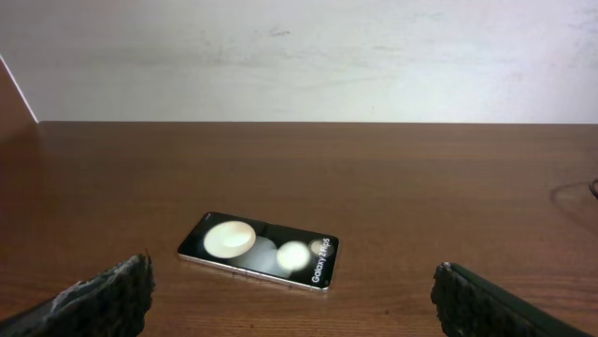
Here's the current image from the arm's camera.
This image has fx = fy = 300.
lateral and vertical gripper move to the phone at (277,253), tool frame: left by 24 millimetres, down by 146 millimetres
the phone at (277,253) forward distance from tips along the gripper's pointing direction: 175 millimetres
